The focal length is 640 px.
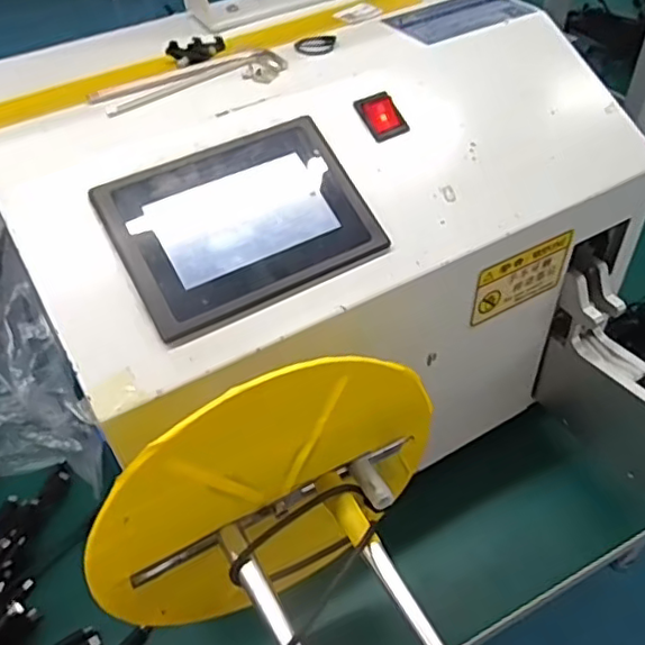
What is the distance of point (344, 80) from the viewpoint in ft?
1.364

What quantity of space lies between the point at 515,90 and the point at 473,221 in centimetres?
11.4

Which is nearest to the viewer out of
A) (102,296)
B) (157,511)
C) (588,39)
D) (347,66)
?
(157,511)

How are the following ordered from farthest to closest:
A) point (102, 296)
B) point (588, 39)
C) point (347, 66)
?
1. point (588, 39)
2. point (347, 66)
3. point (102, 296)

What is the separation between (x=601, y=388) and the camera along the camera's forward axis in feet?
1.544

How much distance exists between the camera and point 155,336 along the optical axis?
0.330m

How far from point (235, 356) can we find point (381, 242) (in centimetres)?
10.8

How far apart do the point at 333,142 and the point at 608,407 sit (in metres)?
0.280

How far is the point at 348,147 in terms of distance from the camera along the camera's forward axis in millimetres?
396

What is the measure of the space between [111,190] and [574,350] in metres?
0.342

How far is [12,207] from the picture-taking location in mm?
343

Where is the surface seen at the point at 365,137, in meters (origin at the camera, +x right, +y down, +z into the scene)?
(0.027, -0.114, 0.402)

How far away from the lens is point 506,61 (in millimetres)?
444

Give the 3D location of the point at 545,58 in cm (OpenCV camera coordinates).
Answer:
(15.5, -18.2, 45.2)

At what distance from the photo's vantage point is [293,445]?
1.056ft

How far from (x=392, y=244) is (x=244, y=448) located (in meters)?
0.148

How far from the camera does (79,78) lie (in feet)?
1.396

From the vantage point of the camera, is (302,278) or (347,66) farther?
(347,66)

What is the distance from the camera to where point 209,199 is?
0.360 m

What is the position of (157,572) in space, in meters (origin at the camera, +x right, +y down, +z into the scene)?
(-0.085, 0.129, 0.328)

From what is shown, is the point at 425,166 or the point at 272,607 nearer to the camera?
the point at 272,607

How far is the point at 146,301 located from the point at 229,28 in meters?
0.245
